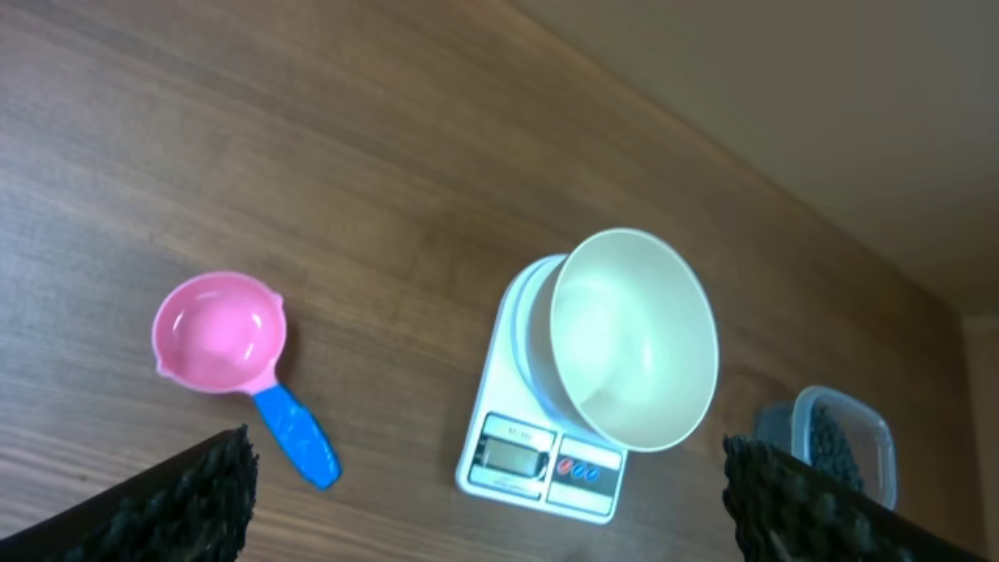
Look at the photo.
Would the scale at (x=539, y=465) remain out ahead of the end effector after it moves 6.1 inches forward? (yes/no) yes
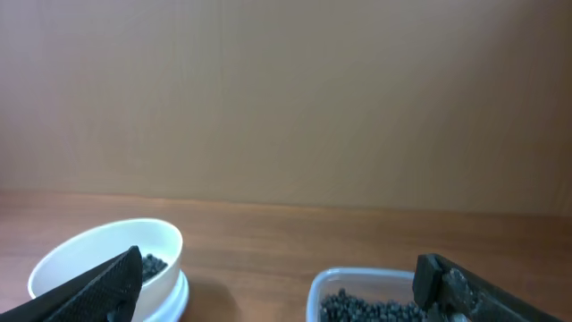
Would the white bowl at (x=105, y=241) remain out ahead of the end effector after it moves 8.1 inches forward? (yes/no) yes
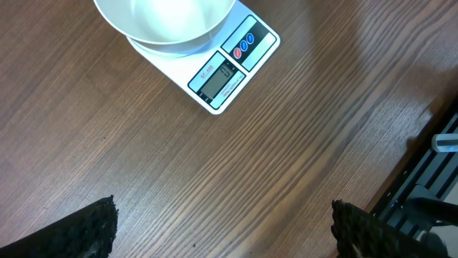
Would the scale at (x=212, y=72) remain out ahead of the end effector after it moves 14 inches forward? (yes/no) no
